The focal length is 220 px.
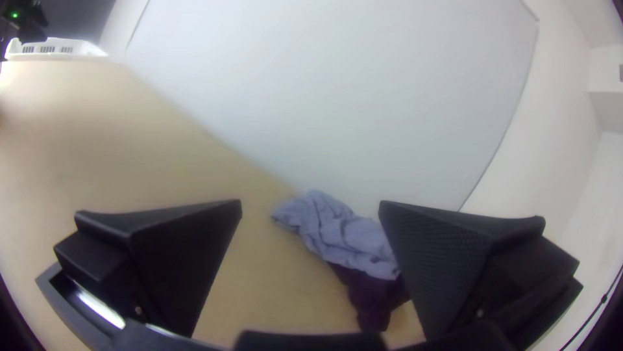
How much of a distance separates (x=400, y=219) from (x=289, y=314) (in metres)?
0.25

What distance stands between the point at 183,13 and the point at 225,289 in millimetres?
1081

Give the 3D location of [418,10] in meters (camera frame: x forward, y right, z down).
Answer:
(0.618, 0.379, -0.497)

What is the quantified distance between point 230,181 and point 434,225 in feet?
1.49

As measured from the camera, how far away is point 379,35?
661mm

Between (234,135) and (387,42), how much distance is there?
63.9cm

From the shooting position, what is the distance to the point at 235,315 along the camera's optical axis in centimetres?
19.6

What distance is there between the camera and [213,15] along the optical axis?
29.08 inches

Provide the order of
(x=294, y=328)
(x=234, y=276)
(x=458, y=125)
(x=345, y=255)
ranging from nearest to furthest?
(x=294, y=328)
(x=234, y=276)
(x=345, y=255)
(x=458, y=125)

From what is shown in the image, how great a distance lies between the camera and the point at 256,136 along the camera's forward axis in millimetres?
782

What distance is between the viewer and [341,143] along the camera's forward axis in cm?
74.1

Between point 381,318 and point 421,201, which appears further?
point 421,201

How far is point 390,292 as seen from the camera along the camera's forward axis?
278mm

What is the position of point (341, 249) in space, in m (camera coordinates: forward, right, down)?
(0.353, 0.049, 0.173)

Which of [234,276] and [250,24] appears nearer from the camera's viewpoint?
[234,276]

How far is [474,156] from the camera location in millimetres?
673

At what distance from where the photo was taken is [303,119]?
0.75 meters

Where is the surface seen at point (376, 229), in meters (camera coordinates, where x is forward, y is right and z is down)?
(0.371, 0.116, 0.143)

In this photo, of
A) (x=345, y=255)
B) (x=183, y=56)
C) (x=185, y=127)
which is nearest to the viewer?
(x=345, y=255)

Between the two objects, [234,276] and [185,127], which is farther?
[185,127]

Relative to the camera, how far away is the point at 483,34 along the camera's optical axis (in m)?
0.58

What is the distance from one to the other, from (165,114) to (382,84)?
2.224ft

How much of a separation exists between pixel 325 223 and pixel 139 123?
47.7cm
